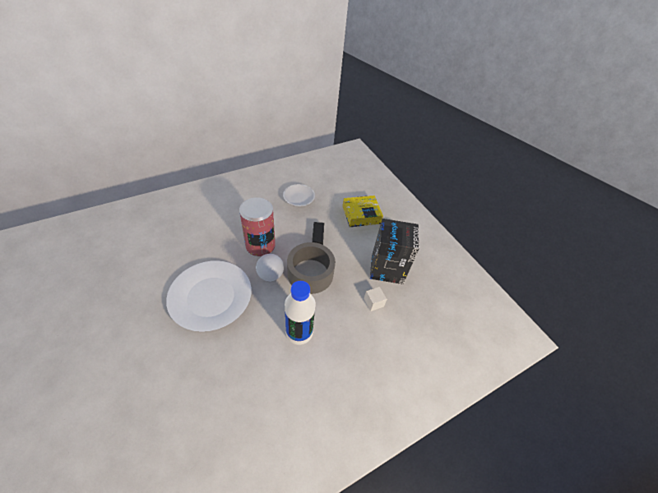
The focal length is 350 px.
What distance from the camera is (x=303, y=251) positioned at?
744 mm

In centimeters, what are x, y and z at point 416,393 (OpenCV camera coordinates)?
(15.3, 25.7, 61.2)

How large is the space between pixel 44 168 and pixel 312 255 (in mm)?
714

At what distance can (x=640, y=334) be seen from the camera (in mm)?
1686

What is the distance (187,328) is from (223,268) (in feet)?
0.471

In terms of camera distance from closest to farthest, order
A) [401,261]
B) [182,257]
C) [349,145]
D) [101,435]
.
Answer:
[101,435], [401,261], [182,257], [349,145]

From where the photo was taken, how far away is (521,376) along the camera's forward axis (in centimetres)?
150.9

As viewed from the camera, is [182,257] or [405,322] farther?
[182,257]

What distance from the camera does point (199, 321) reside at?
65.3 centimetres

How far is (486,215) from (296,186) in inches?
63.36

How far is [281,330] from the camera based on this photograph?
0.666m

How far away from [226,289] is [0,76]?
62.7 centimetres

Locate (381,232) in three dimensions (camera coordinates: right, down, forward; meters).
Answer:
(0.102, -0.028, 0.680)

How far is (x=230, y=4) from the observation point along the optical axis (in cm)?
80.8

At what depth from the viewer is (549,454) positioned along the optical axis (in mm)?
1326

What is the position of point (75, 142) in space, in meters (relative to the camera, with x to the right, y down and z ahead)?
(-0.624, -0.256, 0.860)

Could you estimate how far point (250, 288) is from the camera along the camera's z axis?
0.700 meters

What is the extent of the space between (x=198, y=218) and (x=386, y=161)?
1790 mm

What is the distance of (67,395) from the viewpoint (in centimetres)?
56.7

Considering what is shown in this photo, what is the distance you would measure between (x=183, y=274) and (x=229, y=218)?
186 mm

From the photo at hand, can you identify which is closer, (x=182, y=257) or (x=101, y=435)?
(x=101, y=435)

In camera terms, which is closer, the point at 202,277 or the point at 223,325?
the point at 223,325

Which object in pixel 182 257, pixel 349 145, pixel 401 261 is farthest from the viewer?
pixel 349 145
